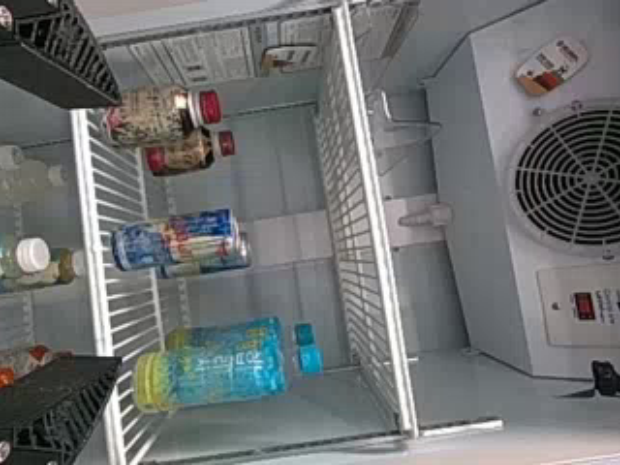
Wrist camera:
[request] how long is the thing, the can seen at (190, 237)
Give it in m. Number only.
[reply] 0.131
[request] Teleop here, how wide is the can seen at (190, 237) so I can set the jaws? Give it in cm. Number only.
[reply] 4.8
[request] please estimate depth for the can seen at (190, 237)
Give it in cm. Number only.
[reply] 44.4
